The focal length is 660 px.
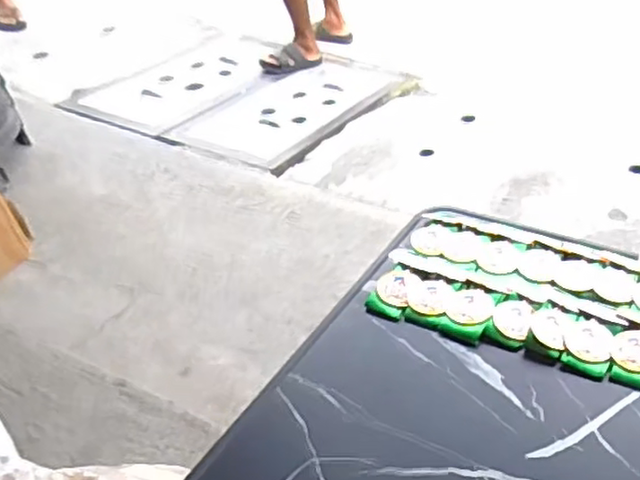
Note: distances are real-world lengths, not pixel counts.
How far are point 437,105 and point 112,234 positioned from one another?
118.4 centimetres

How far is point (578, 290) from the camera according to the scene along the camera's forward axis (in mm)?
505

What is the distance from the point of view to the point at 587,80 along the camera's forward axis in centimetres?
242.9

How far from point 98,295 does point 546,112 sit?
1.572m

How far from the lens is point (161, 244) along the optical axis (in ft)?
5.941

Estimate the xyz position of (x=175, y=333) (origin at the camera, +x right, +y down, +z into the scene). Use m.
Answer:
(-0.301, 0.208, 1.544)

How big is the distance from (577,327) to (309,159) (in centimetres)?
178.2

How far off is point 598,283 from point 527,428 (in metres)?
0.157

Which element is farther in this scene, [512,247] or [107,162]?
[107,162]

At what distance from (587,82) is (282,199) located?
1329mm

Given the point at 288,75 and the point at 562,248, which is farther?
the point at 288,75

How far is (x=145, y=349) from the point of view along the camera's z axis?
151.0 cm

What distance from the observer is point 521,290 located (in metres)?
0.514

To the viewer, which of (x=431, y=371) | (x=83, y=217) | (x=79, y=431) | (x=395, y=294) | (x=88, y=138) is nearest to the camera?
(x=431, y=371)

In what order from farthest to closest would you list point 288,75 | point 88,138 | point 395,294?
point 288,75, point 88,138, point 395,294

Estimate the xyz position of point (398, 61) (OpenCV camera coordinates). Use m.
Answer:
(0.337, -0.729, 2.800)

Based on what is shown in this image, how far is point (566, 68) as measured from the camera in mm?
2444

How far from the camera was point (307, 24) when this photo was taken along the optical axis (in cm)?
266.4

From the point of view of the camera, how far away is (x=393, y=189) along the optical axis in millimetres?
2036

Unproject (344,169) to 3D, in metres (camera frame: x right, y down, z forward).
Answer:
(0.090, -0.221, 2.159)

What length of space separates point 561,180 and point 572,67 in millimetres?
702

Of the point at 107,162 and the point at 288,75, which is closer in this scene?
the point at 107,162

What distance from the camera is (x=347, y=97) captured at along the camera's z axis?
251.5 cm
